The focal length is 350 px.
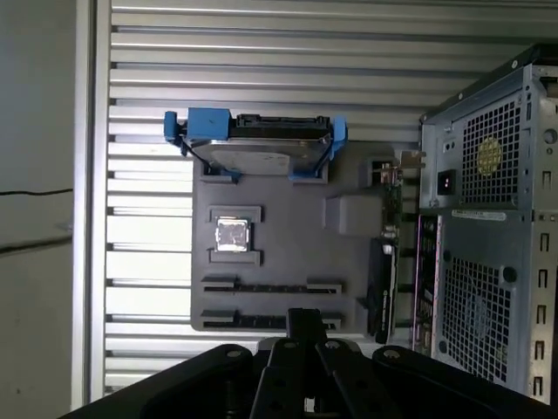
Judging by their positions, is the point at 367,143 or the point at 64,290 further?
the point at 64,290

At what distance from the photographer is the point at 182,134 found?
0.727 feet

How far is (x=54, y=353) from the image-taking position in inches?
45.95

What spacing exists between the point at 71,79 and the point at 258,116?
4.053 ft

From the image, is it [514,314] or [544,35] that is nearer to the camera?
[514,314]

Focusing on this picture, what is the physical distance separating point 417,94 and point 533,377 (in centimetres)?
28.3

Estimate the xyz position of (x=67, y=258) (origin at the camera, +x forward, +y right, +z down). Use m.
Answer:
(1.164, -0.722, 0.156)

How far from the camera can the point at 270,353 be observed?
4.14 inches

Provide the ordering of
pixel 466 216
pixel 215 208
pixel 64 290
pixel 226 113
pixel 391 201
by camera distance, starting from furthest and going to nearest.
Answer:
1. pixel 64 290
2. pixel 215 208
3. pixel 391 201
4. pixel 466 216
5. pixel 226 113

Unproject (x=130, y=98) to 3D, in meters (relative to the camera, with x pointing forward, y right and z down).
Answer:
(0.373, -0.162, -0.125)

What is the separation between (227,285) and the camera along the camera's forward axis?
1.136 feet

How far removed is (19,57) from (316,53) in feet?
4.18

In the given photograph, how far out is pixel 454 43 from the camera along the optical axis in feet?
1.22

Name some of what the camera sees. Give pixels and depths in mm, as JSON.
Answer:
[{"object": "small square silver-topped chip", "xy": [233, 235], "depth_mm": 356}]

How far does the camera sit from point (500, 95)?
257 mm

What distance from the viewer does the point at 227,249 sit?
1.166 ft

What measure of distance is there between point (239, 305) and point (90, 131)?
0.25 metres

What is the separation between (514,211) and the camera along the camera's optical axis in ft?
0.72
